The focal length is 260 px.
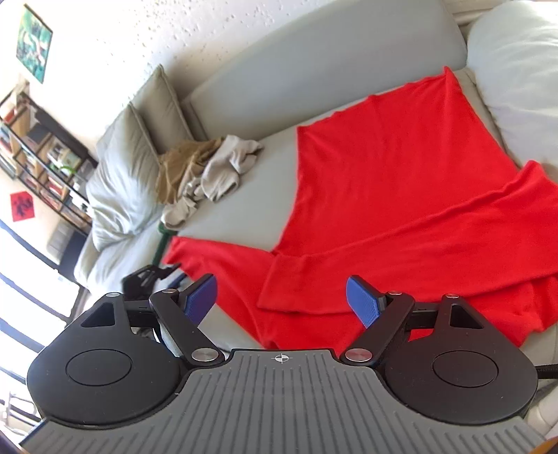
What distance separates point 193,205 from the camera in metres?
0.71

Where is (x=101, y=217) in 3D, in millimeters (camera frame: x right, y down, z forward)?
(-985, -20, 1136)

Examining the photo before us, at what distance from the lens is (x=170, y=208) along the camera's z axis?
0.75 m

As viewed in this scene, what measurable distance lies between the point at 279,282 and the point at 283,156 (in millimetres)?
357

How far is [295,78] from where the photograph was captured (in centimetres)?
61.9

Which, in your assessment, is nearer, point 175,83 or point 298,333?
point 298,333

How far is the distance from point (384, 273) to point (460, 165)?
0.19 metres

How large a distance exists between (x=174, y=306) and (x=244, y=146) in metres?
0.62

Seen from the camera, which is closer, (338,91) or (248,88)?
(338,91)

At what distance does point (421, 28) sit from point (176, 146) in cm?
82.8

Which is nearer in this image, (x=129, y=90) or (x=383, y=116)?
(x=383, y=116)

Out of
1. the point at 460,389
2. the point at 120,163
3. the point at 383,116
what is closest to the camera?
the point at 460,389

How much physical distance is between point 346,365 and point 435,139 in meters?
0.41

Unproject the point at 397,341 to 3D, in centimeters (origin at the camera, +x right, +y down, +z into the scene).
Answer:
(3.4, 3.7, 6.8)

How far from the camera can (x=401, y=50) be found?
17.91 inches

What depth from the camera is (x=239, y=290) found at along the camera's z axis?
0.37 m

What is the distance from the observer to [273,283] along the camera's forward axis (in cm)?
33.6

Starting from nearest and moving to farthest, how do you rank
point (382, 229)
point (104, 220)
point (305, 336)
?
point (305, 336) → point (382, 229) → point (104, 220)

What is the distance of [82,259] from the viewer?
1.26 meters

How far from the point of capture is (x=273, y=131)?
0.75 metres

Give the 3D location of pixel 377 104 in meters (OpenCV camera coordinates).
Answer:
(0.196, -0.248, 0.488)

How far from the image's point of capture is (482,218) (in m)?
0.22

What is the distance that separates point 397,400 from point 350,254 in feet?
0.89
